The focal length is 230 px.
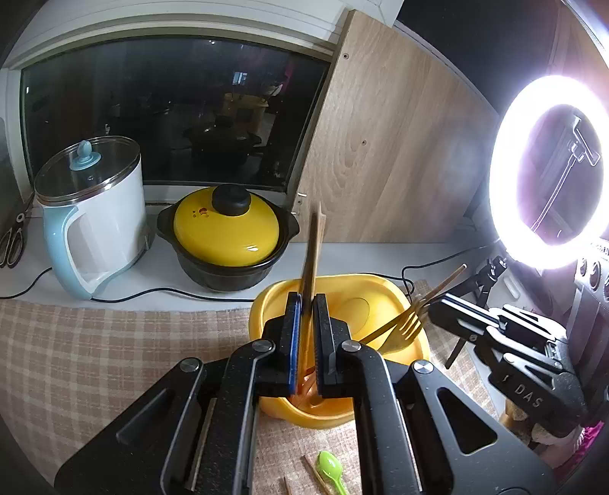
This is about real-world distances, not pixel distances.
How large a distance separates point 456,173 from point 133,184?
626 millimetres

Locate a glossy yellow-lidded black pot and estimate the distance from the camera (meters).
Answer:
[228, 236], 0.257 meters

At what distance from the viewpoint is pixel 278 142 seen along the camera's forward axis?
0.414 meters

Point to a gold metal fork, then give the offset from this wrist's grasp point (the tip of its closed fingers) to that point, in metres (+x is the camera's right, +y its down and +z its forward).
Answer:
(400, 328), offset (0.084, 0.042, 0.055)

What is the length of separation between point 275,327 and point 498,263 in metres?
0.316

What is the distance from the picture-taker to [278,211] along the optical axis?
1.142 feet

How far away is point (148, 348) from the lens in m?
0.207

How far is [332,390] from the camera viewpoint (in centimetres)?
6.6

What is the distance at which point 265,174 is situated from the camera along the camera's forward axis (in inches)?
17.94

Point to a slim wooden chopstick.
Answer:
[313, 251]

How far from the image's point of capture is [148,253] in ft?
0.984

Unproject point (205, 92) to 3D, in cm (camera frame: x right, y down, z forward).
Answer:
(-16.3, -24.1, 30.1)

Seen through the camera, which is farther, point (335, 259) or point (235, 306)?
point (335, 259)

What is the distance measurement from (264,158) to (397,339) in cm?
38.4

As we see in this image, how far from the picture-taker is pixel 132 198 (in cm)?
22.7

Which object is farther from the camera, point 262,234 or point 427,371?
point 262,234

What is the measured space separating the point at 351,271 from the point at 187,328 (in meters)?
0.291

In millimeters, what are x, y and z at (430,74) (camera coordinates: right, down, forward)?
(217, -289, 288)

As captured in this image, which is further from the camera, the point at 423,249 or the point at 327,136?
the point at 423,249

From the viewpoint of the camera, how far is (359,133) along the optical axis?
332mm
